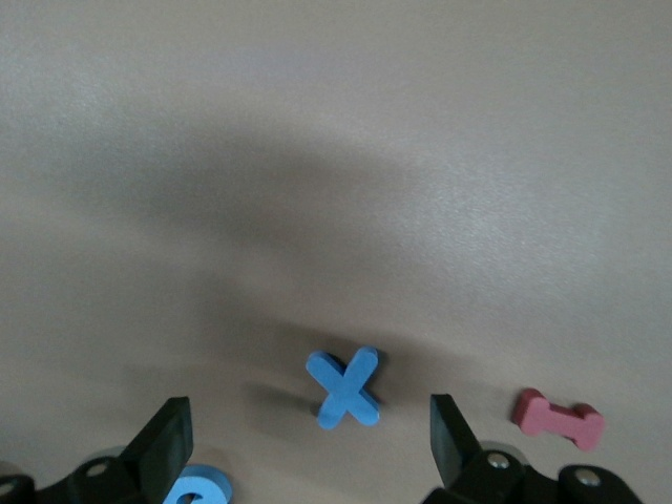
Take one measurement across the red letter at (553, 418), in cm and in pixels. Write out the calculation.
Real size ≈ 3.5 cm
Edges: (514, 407), (602, 432)
Apparent size = √((602 − 514)² + (432 − 407)²) = 91 px
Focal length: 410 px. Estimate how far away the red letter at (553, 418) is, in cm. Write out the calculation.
Distance = focal length × real size ÷ apparent size = 410 × 3.5 ÷ 91 = 15.8 cm
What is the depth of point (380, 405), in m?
0.172
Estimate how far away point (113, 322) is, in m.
0.171
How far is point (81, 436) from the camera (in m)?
0.178
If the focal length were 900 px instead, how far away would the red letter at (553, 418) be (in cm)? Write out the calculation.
Distance = focal length × real size ÷ apparent size = 900 × 3.5 ÷ 91 = 34.6 cm
